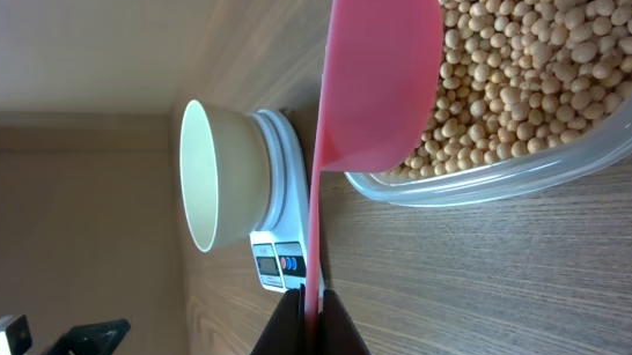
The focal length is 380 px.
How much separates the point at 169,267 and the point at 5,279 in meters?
0.40

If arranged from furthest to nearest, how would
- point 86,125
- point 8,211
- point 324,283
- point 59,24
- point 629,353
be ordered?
point 86,125, point 8,211, point 59,24, point 324,283, point 629,353

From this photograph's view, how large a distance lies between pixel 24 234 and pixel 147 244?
30.3 centimetres

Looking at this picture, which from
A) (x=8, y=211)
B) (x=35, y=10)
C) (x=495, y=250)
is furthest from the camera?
(x=8, y=211)

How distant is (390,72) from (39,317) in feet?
3.96

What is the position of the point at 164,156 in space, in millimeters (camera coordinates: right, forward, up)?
(-469, 1157, 65)

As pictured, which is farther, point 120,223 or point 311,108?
point 120,223

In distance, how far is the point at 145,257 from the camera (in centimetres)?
109.8

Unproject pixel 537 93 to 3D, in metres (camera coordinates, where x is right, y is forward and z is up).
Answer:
(0.090, 0.152, 0.034)

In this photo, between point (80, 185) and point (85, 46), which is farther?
point (80, 185)

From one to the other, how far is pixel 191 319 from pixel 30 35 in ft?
2.54

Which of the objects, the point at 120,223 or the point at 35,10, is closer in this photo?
the point at 35,10

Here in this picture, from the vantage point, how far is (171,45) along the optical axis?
0.78m

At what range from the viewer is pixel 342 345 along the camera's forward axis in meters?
0.07

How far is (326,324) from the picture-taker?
0.07 meters

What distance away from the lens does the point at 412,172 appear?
0.19m

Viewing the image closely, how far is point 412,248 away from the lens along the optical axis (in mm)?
278

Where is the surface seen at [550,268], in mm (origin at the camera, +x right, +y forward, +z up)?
(120, 193, -47)

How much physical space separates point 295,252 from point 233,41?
36.8 centimetres

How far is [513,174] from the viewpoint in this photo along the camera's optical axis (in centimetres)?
13.2

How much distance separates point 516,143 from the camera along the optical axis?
0.15 m

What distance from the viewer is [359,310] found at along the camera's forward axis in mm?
340

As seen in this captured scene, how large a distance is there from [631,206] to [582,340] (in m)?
0.07
